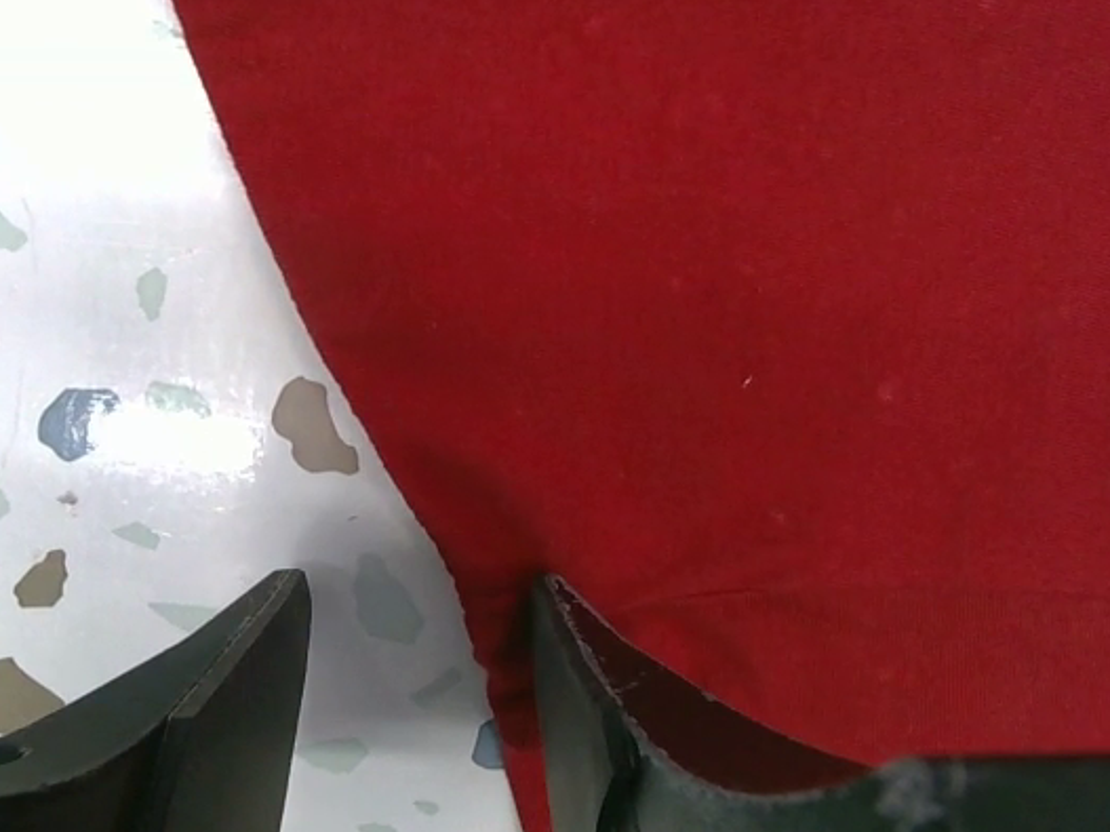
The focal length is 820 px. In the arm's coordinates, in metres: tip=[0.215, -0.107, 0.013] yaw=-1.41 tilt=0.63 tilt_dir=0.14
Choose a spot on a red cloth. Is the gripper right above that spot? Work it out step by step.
Red cloth: pixel (698, 260)
Spot straight below the gripper: (417, 582)
Error right in the picture: about 0.047 m
Error up in the picture: about 0.059 m
Picture right, in the arm's axes = (cos(yaw), sin(yaw)) = (cos(-1.41), sin(-1.41)) = (0.160, -0.987)
Picture up, in the arm's axes = (-sin(yaw), cos(yaw)) = (0.987, 0.160)
Move = error right * picture right + error up * picture up = 0.047 * (0.160, -0.987) + 0.059 * (0.987, 0.160) = (0.066, -0.037) m
New position = tip + move = (0.215, -0.107) + (0.066, -0.037) = (0.281, -0.144) m
Length of the move = sqrt(0.066^2 + (-0.037)^2) = 0.076 m
Lined up (within 0.02 m)? 0.076 >= 0.02, so no
